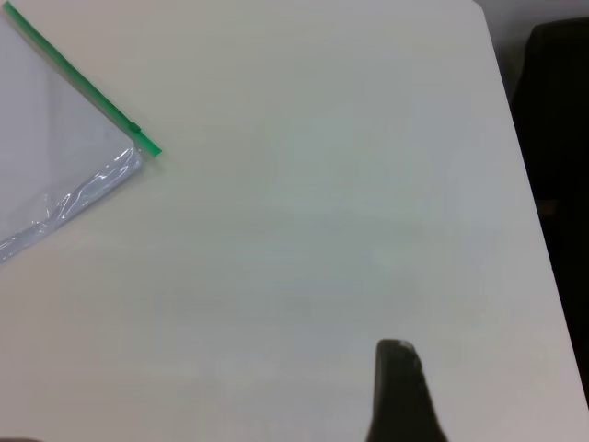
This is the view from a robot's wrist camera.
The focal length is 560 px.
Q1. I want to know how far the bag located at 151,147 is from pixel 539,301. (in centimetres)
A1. Approx. 39.7 centimetres

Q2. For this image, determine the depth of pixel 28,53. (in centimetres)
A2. Approx. 61.3 centimetres

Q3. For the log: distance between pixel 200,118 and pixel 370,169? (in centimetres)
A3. Approx. 18.6 centimetres

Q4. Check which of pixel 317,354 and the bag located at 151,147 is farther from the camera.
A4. The bag located at 151,147

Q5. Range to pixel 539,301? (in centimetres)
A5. Approx. 51.3 centimetres

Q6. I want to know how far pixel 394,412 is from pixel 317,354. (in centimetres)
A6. Approx. 38.5 centimetres

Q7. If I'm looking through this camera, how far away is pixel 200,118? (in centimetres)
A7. Approx. 58.8 centimetres

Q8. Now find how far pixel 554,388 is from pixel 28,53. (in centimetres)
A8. Approx. 61.5 centimetres

